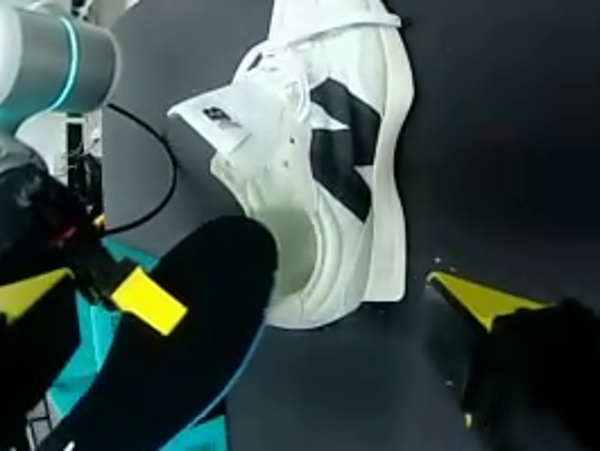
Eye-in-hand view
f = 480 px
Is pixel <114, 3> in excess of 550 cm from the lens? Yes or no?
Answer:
No
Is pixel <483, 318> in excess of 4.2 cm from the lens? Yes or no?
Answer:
Yes
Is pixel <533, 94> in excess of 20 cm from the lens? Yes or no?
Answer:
Yes
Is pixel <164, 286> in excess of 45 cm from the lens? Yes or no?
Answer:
No
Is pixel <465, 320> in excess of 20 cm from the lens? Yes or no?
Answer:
No
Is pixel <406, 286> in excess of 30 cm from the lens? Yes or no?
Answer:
Yes
